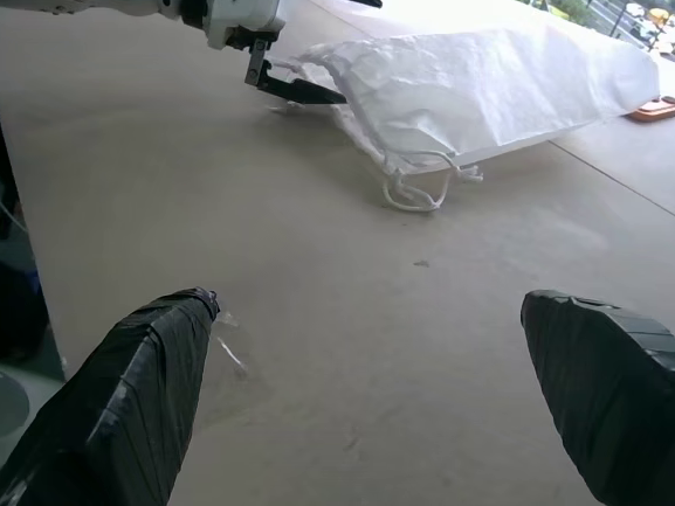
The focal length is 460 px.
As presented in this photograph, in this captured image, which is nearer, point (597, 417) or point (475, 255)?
point (597, 417)

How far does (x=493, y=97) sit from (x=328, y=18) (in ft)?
0.93

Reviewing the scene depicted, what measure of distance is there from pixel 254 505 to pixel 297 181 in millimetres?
190

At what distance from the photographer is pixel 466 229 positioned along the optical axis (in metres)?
0.27

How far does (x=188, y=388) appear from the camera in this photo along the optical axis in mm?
84

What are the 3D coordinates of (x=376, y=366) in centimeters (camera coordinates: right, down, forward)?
(1.6, 4.8, 19.3)

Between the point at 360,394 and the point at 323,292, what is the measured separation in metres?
0.06

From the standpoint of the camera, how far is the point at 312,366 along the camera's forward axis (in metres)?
0.19

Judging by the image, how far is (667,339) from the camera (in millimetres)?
70

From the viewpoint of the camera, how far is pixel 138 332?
2.82 inches

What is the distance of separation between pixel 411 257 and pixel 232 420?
0.420 feet

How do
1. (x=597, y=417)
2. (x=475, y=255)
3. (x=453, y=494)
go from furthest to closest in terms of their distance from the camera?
(x=475, y=255), (x=453, y=494), (x=597, y=417)

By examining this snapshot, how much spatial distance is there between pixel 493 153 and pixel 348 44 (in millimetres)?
130

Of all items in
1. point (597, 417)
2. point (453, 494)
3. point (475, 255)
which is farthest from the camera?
point (475, 255)

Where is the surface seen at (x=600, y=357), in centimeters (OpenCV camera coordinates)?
(4.3, 1.7, 7.6)

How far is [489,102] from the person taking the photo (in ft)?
1.10

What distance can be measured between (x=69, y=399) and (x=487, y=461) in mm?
151

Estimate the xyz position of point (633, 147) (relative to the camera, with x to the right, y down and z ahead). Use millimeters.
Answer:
(241, -86, 384)

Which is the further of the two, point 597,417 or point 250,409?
point 250,409

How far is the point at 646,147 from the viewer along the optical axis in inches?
15.26

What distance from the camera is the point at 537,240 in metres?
0.27

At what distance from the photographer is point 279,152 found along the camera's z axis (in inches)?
12.17

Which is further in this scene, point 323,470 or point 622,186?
point 622,186
